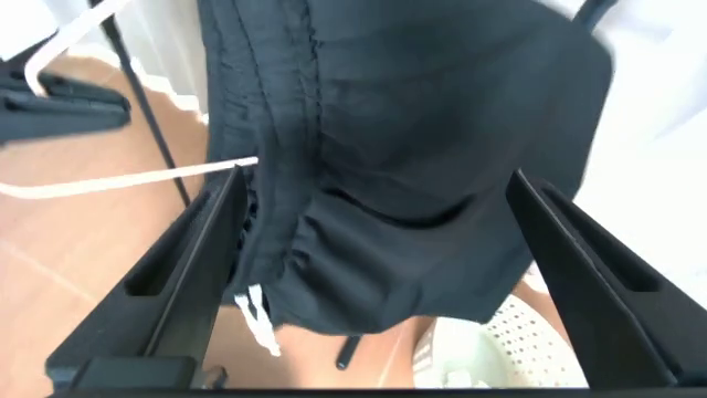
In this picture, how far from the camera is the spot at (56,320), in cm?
111.9
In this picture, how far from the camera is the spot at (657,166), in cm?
77.4
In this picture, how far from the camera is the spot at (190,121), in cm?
153.7
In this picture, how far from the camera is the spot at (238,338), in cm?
116.6
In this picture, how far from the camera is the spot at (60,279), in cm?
117.4
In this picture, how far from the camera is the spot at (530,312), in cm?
104.2
